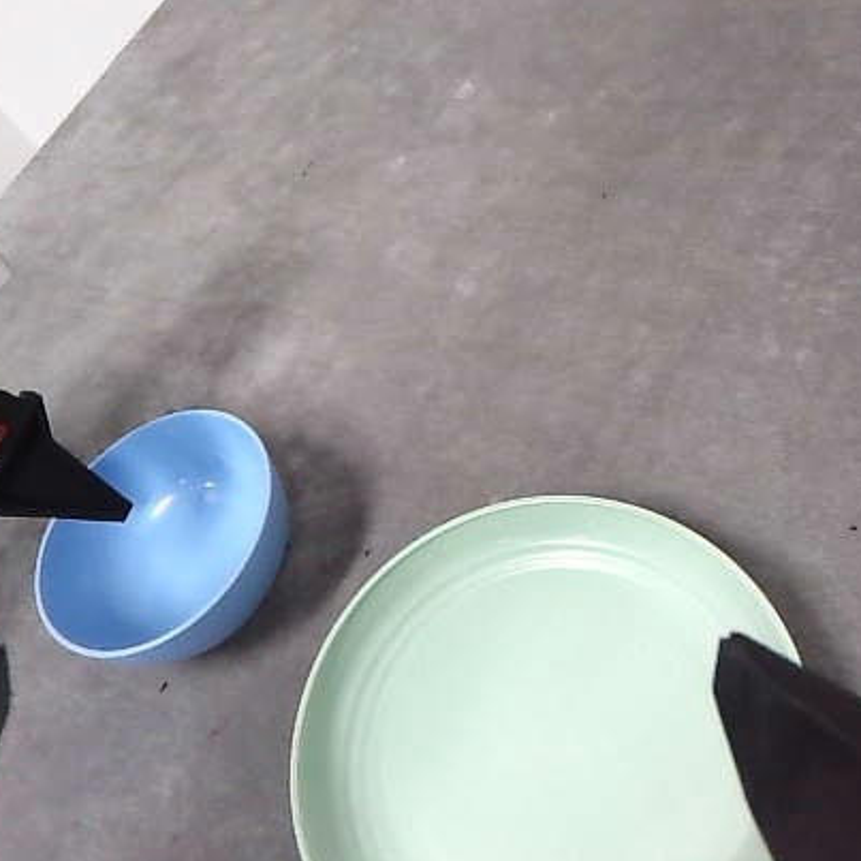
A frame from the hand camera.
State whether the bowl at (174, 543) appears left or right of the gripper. The answer is left.
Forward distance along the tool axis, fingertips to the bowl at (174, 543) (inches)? Estimated 14.2 inches.
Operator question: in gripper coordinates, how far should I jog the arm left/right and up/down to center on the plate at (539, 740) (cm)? Shift 7.0 centimeters to the right and 17.7 centimeters down.
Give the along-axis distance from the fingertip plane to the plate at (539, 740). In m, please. 0.206 meters forward.
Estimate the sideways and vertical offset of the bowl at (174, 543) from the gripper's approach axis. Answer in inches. To line the gripper up with the bowl at (174, 543) in its own frame, it should move 4.0 inches to the left and 6.7 inches down.
